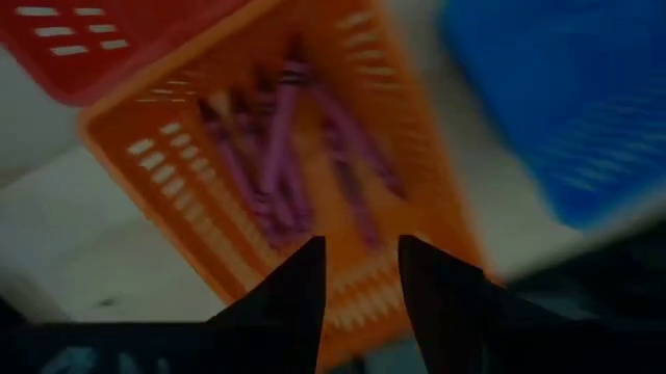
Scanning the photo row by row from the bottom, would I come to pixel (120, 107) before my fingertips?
No.
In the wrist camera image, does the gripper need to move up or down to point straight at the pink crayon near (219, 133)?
To aim directly at the pink crayon near (219, 133), the end effector must shift, in its own camera frame, up.
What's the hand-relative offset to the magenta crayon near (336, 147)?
Expressed in the hand's own frame, the displacement to the magenta crayon near (336, 147) is 0.4 in left, 0.6 in up and 3.1 in forward.
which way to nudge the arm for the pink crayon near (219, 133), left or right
Relative to the end effector, the pink crayon near (219, 133) falls on the left.
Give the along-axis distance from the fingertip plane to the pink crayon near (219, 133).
The approach-axis offset between the TCP and the pink crayon near (219, 133) is 2.8 in.
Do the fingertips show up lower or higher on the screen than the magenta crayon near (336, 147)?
The fingertips are lower in the frame.
